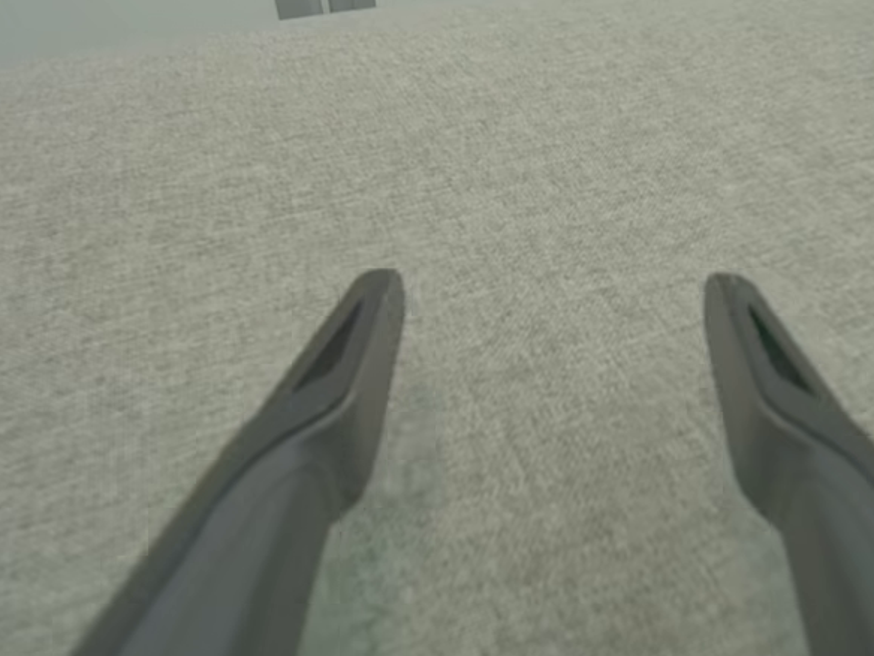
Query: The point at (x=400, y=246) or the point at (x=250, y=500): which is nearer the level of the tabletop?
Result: the point at (x=400, y=246)
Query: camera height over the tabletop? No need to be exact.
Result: approximately 9 centimeters
